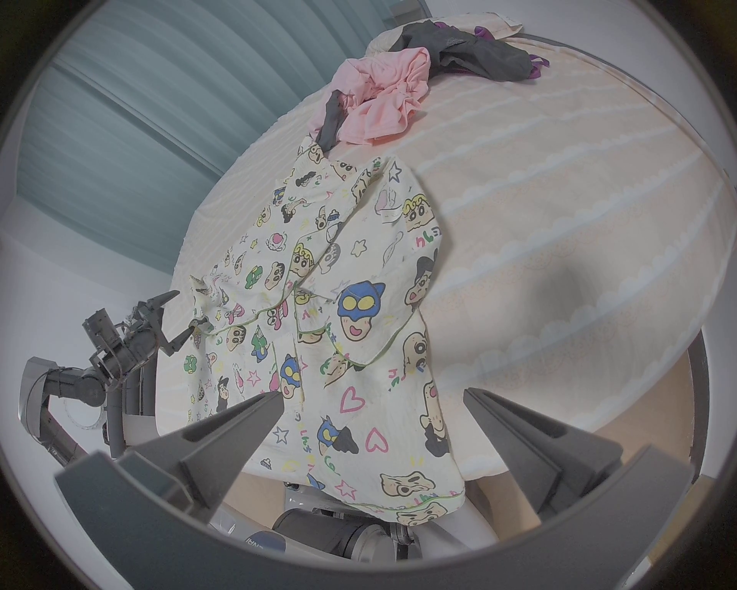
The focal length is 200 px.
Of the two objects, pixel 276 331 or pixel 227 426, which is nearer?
pixel 227 426

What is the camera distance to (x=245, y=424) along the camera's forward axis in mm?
58

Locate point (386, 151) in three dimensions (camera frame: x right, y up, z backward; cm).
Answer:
(2.9, 22.3, -26.7)

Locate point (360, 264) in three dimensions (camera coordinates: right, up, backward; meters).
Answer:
(-0.008, 0.034, -0.221)

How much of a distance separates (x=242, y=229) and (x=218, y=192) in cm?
74.8

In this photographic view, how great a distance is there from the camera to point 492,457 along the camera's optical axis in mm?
110

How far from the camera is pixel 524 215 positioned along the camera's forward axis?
0.149 m

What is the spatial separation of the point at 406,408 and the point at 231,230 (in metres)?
0.601

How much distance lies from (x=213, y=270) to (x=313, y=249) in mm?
382

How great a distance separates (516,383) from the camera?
0.120 meters

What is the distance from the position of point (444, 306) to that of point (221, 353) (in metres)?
0.366

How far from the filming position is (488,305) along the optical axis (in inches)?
5.81

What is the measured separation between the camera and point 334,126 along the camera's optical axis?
1.070ft

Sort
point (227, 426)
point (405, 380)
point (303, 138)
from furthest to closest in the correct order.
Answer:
1. point (303, 138)
2. point (405, 380)
3. point (227, 426)

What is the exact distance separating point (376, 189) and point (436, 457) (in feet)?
0.931

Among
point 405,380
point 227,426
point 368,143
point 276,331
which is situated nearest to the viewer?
point 227,426

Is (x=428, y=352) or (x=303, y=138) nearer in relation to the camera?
(x=428, y=352)

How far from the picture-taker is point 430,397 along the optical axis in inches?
5.59

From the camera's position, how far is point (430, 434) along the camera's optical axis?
13.1 centimetres

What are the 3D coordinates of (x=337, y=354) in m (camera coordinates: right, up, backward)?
(-0.028, -0.055, -0.178)

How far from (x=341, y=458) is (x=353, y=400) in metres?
0.064

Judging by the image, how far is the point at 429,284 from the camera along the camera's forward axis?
6.97 inches

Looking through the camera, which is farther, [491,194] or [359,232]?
[359,232]
